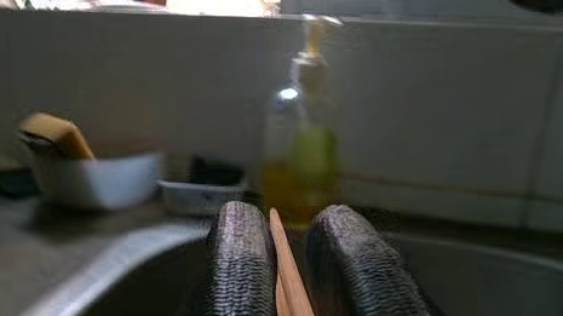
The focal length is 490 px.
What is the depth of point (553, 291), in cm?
41.1
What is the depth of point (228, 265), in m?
0.071
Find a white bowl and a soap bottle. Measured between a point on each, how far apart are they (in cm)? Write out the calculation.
White bowl: pixel (108, 183), depth ≈ 45.9 cm
Soap bottle: pixel (299, 168), depth ≈ 45.0 cm
Offset in the image plane ≈ 18.0 cm
Depth offset = 45.9 − 45.0 = 0.9 cm
Distance = √(offset in the image plane² + depth offset²) = √(18.0² + 0.9²) = 18.0 cm
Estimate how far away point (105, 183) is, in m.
0.458
